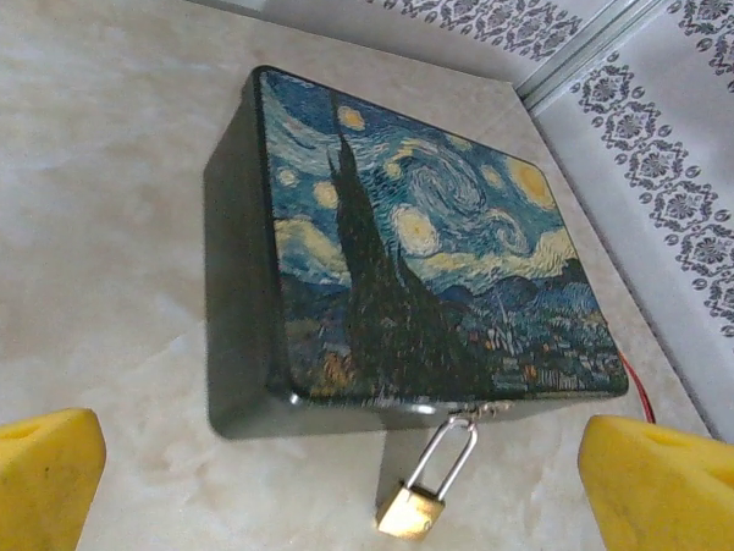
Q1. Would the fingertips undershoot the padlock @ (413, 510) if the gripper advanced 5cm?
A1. yep

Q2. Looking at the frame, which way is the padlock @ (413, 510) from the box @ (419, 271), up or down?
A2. down

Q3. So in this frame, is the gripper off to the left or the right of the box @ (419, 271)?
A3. left

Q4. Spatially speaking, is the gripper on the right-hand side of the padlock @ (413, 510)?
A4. nope

